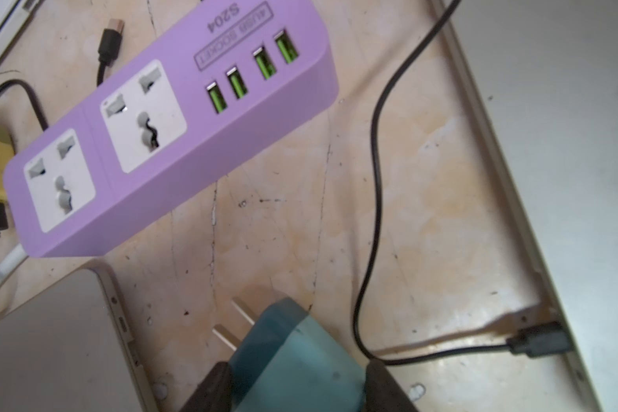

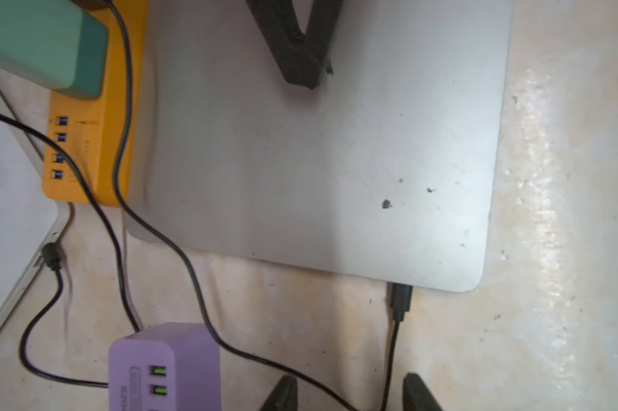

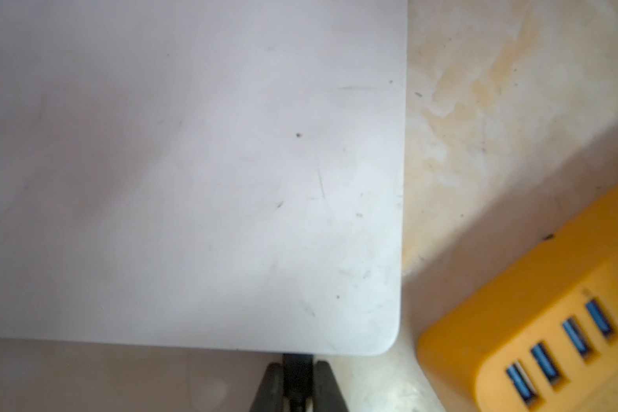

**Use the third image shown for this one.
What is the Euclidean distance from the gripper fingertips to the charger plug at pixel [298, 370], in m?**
0.006 m

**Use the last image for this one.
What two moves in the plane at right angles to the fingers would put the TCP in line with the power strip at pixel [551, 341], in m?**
Right 0.075 m, then up 0.025 m

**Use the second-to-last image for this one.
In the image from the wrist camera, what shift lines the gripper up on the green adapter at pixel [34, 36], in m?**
Left 0.149 m, then up 0.108 m

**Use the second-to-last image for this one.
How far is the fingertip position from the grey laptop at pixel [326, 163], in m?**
0.094 m

